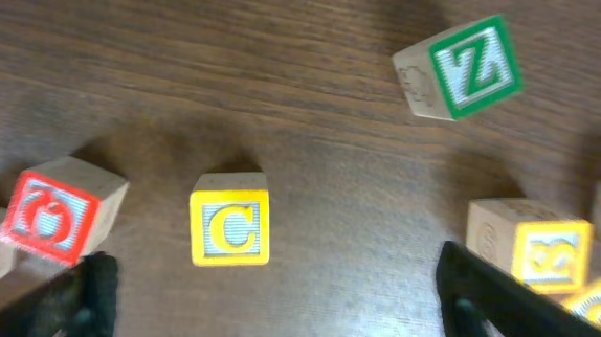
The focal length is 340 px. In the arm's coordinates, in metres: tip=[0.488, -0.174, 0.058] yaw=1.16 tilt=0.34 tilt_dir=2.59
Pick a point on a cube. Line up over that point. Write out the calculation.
Cube: at (458, 71)
Spot straight below the gripper: (259, 224)
Error right in the image: about 0.073 m
Error up in the image: about 0.059 m
Image right, in the arm's axes = (cos(yaw), sin(yaw)) = (cos(1.16), sin(1.16)) = (0.399, 0.917)
Image up, in the arm's axes = (-sin(yaw), cos(yaw)) = (-0.917, 0.399)
Move = error right * image right + error up * image up = 0.073 * (0.399, 0.917) + 0.059 * (-0.917, 0.399) = (-0.025, 0.090) m
Target = tip + move = (0.488, -0.174) + (-0.025, 0.090) = (0.463, -0.084) m
Length of the move = sqrt((-0.025)^2 + 0.090^2) = 0.093 m
Lined up before the move (within 0.02 m)? 0.093 >= 0.02, so no
